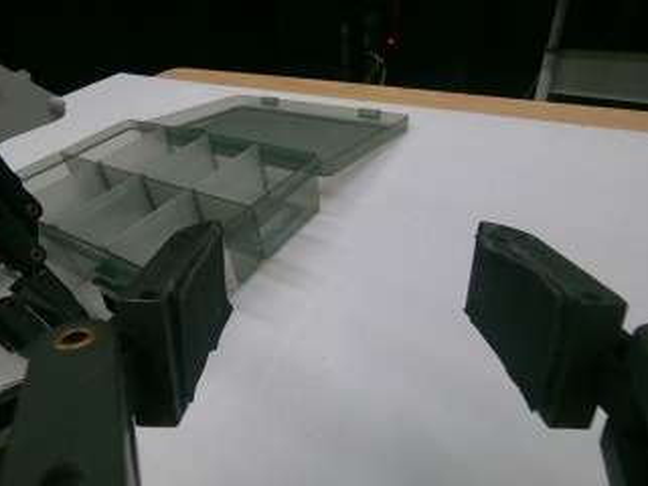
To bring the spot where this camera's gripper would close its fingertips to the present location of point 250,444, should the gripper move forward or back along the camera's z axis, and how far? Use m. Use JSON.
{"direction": "forward", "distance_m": 0.061}

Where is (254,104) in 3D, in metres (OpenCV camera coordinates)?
(-0.075, -0.148, 0.468)

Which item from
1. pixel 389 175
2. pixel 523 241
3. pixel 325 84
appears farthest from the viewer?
pixel 325 84

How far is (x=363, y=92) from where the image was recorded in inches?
20.79

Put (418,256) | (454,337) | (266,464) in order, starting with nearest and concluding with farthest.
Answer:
(266,464)
(454,337)
(418,256)

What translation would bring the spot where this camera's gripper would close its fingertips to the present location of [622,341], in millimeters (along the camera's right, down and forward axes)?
(41, 9, -42)

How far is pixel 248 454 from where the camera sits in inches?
6.71

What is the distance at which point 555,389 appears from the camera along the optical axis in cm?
7.6

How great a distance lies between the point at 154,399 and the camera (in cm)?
7.5

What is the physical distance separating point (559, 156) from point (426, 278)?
0.168 meters

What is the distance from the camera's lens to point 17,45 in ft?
3.061

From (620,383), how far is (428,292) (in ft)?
0.537

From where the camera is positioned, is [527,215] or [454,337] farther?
[527,215]

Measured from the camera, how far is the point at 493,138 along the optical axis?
357 mm

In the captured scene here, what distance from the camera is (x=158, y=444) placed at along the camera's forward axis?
17.7 centimetres

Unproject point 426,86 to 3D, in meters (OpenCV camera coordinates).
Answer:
(0.398, -0.611, 1.720)

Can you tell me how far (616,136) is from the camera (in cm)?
34.1

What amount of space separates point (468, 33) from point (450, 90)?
198mm

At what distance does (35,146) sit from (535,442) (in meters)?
0.502

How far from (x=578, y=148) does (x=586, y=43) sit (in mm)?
1389

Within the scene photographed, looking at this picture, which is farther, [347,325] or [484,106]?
[484,106]

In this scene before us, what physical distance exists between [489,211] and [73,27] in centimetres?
113.2

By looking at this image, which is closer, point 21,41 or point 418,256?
point 418,256

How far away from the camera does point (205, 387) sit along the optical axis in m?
0.196

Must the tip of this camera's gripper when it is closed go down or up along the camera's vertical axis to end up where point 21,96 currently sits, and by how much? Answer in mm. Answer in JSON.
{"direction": "up", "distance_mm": 62}

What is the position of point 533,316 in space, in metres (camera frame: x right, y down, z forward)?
(0.037, 0.013, 0.079)

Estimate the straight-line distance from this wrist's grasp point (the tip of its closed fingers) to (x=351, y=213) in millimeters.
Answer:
183
